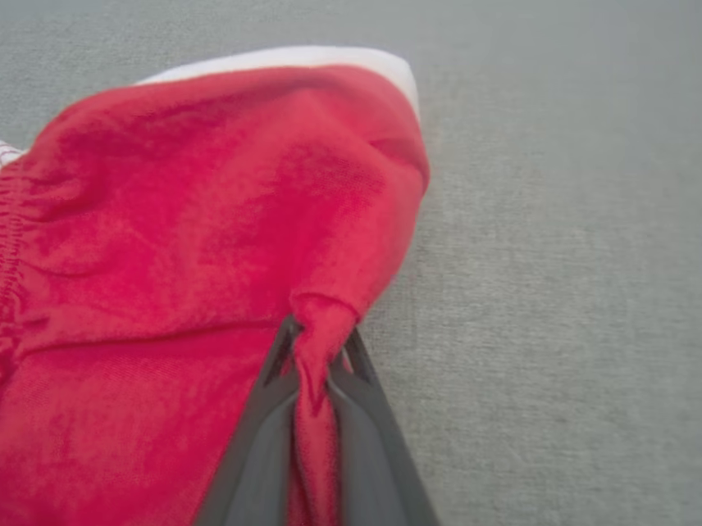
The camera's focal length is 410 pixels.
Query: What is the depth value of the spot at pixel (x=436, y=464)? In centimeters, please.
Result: 11.4
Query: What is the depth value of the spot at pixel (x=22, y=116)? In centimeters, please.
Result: 16.7
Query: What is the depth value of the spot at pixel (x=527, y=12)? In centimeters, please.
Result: 22.6
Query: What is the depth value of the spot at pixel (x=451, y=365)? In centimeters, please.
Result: 12.7
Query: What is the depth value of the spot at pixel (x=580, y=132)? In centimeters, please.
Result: 17.9
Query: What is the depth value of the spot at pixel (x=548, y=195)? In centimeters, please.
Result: 16.0
